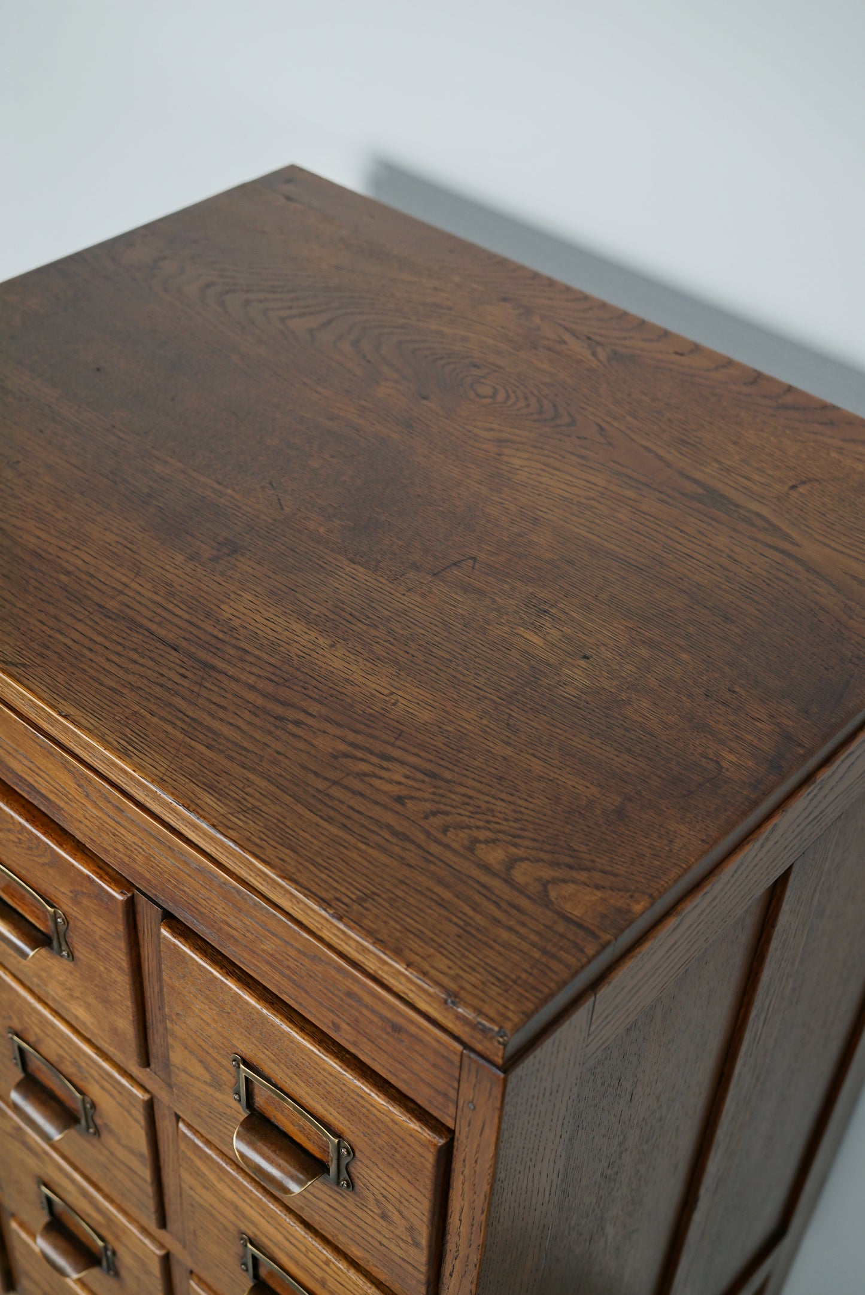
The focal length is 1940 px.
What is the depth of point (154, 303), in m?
0.955
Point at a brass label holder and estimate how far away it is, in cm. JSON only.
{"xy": [298, 1110], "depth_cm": 73.8}
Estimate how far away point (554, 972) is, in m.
0.655
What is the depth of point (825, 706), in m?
0.756
